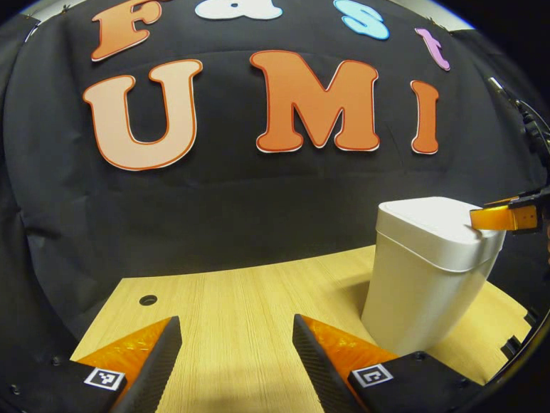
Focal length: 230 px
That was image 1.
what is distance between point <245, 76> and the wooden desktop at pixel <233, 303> I'd say 25.0 inches.
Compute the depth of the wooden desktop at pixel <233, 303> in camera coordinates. I'd estimate 20.7 inches.
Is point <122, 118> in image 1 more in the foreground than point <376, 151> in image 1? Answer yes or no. yes
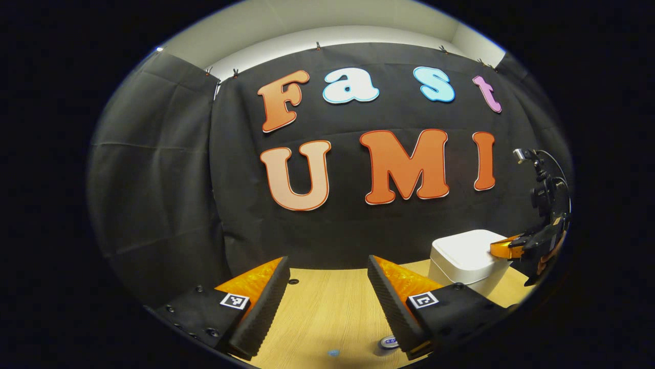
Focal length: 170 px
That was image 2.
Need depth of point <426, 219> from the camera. Roughly 23.0 inches.
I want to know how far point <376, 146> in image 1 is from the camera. I'd estimate 23.2 inches.
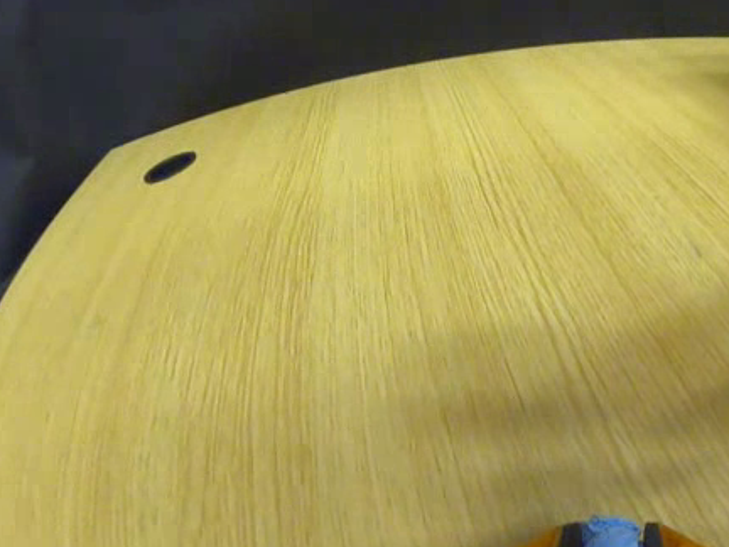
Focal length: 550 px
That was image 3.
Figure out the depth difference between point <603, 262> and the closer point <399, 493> Point <603, 262> sits 2.4 inches further back.
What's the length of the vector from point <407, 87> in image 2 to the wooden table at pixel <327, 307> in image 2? It comes to 39.8 inches.
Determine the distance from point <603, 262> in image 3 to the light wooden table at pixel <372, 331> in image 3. Estimated: 4.7 inches.
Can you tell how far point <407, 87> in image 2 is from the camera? That's 20.6 inches.
